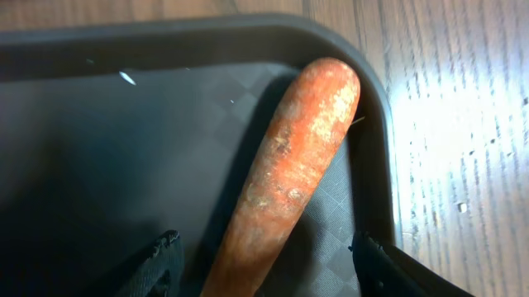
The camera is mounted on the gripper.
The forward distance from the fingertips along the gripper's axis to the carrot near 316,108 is 0.02 m.
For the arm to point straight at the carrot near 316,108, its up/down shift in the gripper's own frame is 0.04 m up.
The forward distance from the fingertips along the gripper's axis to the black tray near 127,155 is 0.03 m.
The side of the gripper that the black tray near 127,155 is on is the left.
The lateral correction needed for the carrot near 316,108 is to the right.
